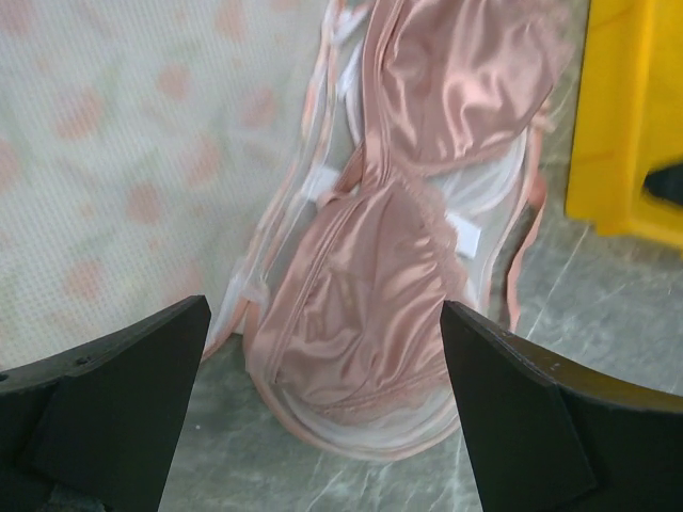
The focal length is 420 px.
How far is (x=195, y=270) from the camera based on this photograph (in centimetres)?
24.2

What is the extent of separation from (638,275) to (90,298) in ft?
1.62

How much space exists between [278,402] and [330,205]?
4.72 inches

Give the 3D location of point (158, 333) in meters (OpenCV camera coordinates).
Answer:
(-0.048, 0.020, 0.110)

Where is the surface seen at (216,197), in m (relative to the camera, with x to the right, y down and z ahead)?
(-0.073, -0.036, 0.245)

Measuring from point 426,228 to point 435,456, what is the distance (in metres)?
0.18

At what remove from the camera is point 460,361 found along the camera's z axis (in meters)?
0.13

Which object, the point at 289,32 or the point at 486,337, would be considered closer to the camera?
the point at 486,337

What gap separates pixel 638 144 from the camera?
1.056ft

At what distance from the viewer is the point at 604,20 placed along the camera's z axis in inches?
14.39

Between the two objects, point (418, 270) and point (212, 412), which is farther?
point (418, 270)

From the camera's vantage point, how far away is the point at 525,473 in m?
0.08

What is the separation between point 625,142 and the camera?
0.32 metres

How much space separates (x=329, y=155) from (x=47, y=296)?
0.17 meters

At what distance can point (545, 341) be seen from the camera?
1.224 ft

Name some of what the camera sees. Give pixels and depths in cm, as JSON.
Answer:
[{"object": "opened laundry bag", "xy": [117, 160], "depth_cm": 22.3}]

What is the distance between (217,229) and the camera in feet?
0.81

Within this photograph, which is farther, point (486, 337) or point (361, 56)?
point (361, 56)
